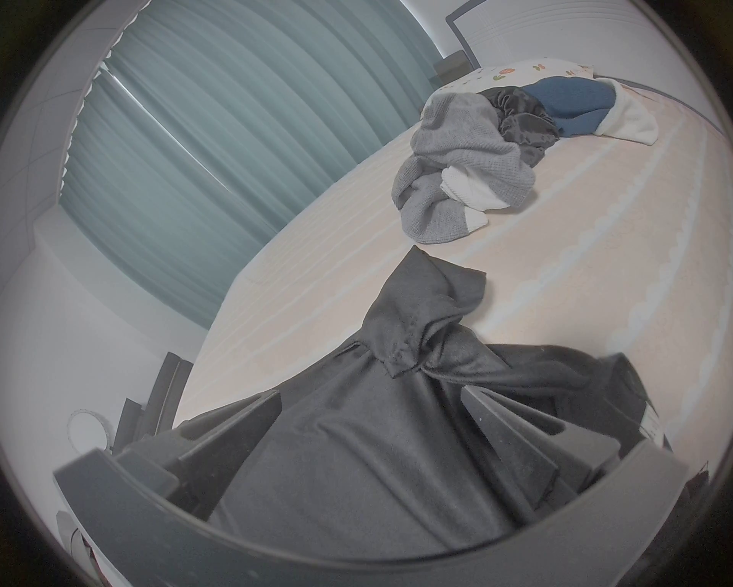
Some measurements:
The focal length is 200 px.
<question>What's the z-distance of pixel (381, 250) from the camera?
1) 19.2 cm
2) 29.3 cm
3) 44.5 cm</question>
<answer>2</answer>
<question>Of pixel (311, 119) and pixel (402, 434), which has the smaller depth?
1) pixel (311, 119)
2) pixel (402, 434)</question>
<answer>2</answer>
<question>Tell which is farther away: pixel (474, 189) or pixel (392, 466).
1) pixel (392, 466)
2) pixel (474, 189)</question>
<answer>2</answer>
